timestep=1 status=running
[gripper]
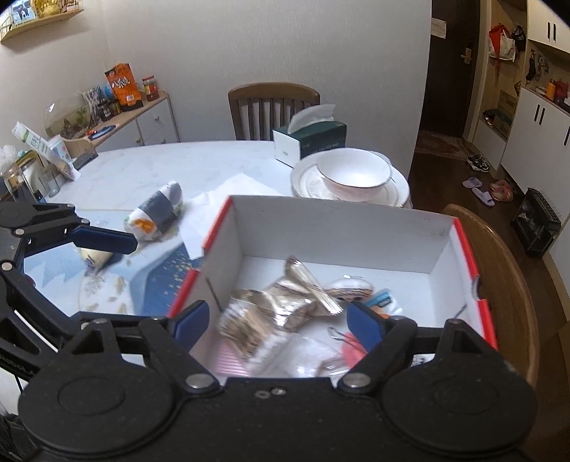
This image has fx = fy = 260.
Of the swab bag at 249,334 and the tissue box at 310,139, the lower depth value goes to the swab bag.
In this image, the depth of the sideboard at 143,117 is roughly one hundred three centimetres.
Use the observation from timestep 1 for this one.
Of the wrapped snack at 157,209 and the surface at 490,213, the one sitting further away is the surface at 490,213.
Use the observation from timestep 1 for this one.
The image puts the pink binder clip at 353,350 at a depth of twenty-five centimetres.
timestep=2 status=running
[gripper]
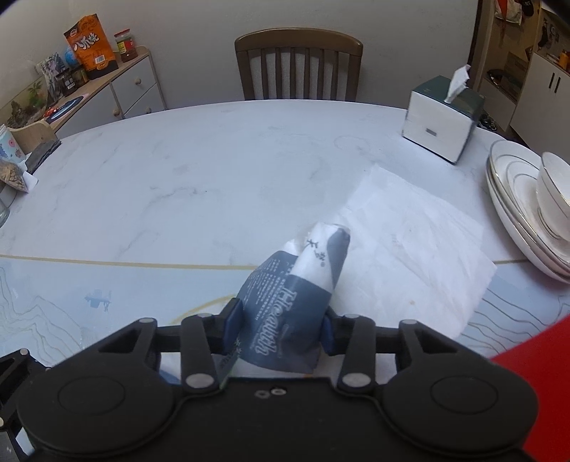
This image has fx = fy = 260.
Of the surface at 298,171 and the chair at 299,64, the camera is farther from the chair at 299,64.
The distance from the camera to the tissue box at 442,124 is twenty-six centimetres.
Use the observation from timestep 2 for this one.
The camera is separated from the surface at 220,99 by ninety-eight centimetres.
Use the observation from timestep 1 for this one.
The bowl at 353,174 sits forty-two centimetres from the camera.
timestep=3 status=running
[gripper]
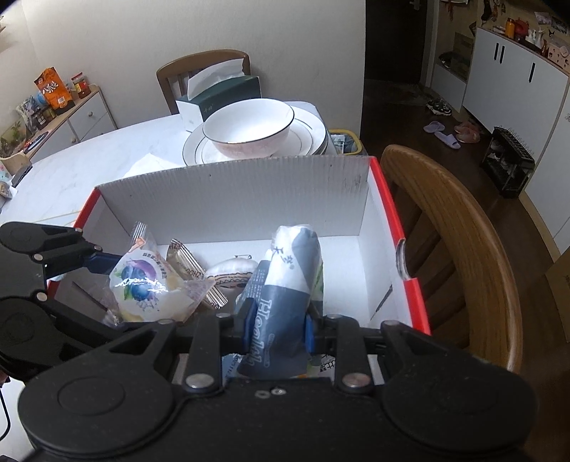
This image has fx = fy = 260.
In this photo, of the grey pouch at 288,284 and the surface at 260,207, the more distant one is the surface at 260,207.
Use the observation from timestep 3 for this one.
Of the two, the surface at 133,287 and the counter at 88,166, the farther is the counter at 88,166.
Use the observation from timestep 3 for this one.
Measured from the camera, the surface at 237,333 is nine centimetres away.
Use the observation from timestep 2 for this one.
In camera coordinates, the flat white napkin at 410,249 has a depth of twenty-one centimetres.
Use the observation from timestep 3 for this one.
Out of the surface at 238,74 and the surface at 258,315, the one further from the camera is the surface at 238,74.
